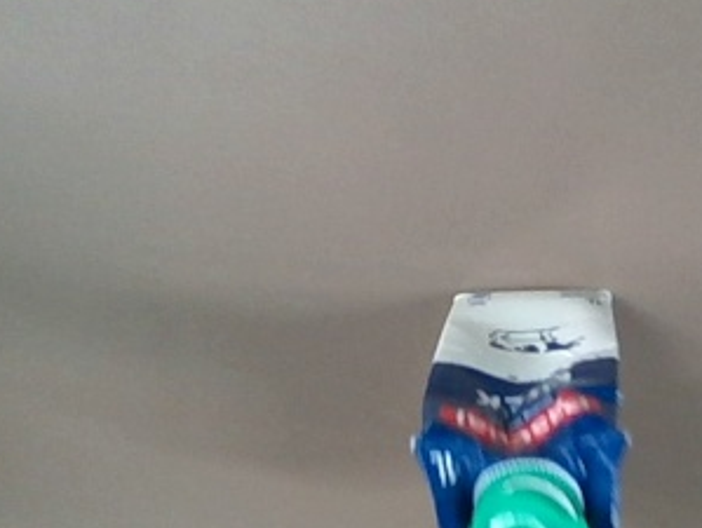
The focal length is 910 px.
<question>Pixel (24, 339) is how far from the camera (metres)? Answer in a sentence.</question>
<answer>From the lens, pixel (24, 339) is about 0.497m away.</answer>
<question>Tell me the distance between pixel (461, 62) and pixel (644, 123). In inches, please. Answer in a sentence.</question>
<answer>The distance of pixel (461, 62) from pixel (644, 123) is about 3.5in.</answer>
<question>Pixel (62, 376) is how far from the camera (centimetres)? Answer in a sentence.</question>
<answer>The distance between the lens and pixel (62, 376) is 49.6cm.</answer>
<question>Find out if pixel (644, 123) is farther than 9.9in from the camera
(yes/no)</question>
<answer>Yes</answer>
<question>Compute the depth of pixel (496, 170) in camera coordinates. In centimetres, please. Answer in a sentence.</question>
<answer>From where the picture was taken, pixel (496, 170) is about 42.2cm away.</answer>
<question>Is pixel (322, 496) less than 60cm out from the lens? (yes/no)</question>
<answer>Yes</answer>
